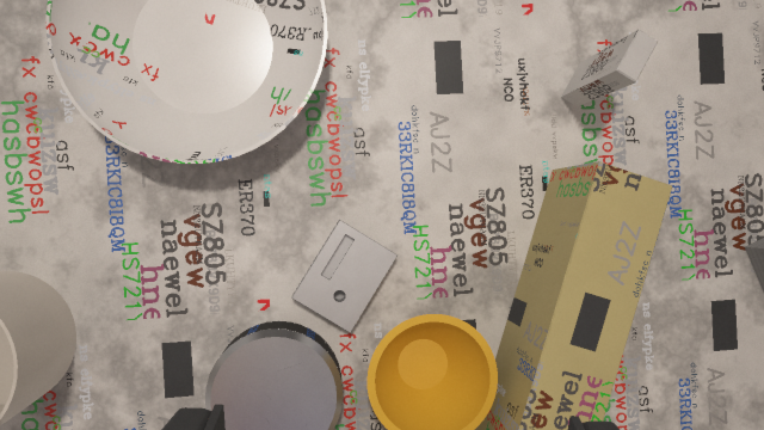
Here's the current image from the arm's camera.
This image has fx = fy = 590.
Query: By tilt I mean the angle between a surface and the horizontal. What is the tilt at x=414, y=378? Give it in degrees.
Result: 0 deg.
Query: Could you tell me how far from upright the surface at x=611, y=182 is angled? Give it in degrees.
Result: 90 deg.
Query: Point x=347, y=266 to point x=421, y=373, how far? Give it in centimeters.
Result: 9cm.
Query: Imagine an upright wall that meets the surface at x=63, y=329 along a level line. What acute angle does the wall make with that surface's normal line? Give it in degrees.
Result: 88 deg.
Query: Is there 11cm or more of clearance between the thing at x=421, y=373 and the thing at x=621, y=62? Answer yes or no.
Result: Yes.
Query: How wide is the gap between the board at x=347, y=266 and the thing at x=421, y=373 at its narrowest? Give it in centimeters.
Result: 2cm.
